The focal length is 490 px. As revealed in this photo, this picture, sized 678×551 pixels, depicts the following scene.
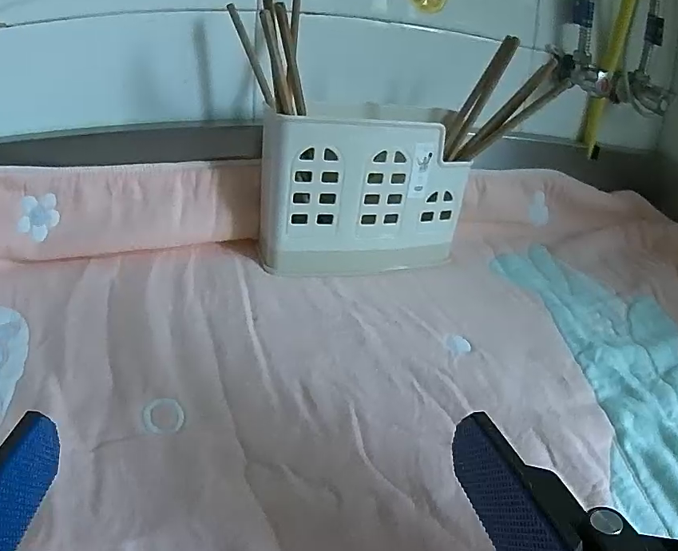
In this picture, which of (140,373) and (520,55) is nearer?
(140,373)

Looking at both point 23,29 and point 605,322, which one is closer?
point 23,29

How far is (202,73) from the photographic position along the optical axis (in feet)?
1.36

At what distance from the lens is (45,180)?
37.6 cm

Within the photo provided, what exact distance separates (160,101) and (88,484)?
33.9 centimetres

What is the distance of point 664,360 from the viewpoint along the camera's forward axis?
386 millimetres

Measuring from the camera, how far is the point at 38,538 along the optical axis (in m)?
0.18

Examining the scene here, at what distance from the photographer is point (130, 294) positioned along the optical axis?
0.38m

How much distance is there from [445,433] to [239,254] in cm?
25.3

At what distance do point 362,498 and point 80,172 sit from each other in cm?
35.2

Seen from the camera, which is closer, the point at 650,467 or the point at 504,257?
the point at 650,467

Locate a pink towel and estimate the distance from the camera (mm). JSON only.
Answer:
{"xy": [251, 521], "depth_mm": 225}

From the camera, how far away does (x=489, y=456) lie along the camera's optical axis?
0.10 meters

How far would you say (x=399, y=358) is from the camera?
0.36 meters

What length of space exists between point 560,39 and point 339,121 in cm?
36.1

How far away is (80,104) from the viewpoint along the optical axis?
1.269 feet

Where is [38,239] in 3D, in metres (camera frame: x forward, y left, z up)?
(0.389, 0.272, 0.034)

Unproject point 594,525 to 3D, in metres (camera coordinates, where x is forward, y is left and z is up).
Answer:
(0.069, -0.046, -0.042)
